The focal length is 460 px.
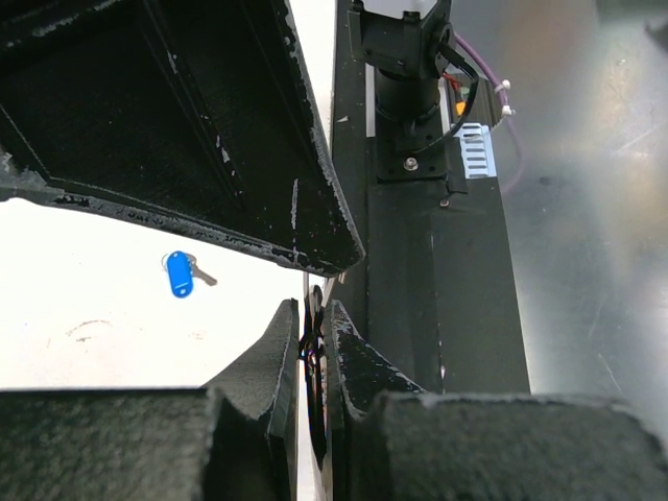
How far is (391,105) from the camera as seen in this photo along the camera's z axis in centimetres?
46.7

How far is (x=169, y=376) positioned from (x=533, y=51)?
516 millimetres

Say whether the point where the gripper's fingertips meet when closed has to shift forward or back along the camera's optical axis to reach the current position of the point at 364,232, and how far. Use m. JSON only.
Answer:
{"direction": "forward", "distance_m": 0.295}

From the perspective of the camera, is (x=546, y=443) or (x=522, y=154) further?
(x=522, y=154)

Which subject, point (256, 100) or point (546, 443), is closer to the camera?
point (546, 443)

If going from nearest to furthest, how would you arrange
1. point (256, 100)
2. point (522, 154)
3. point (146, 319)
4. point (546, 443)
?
point (546, 443) < point (256, 100) < point (146, 319) < point (522, 154)

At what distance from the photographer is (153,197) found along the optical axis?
102 millimetres

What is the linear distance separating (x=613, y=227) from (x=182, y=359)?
0.41m

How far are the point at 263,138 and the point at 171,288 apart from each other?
0.36 m

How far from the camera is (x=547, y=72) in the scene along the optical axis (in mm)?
502

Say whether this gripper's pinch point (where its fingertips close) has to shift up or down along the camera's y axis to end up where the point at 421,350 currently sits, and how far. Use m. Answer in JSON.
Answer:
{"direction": "down", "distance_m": 0.064}

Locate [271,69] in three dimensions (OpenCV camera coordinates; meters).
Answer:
(-0.014, -0.040, 0.099)

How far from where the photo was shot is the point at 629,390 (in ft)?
1.15

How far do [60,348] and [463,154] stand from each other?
1.435 feet

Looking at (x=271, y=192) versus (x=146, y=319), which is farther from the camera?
(x=146, y=319)

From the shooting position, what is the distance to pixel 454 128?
1.507ft

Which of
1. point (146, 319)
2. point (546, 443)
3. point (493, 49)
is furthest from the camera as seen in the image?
point (493, 49)

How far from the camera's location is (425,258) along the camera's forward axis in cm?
42.1

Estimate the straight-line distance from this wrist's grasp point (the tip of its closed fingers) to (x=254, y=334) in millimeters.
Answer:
268

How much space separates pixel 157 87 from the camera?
9.4 cm

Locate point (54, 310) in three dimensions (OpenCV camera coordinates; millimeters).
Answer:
(-276, 59, 437)

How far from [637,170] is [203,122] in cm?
46.5

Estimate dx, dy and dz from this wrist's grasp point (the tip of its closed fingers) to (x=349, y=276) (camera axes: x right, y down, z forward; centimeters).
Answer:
(1.9, 0.4, 27.5)

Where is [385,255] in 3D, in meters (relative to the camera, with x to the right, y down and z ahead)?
(0.048, 0.005, 0.429)

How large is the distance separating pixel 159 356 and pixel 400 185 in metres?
0.28

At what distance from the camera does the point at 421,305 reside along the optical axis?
1.317ft

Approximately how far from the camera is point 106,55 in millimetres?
88
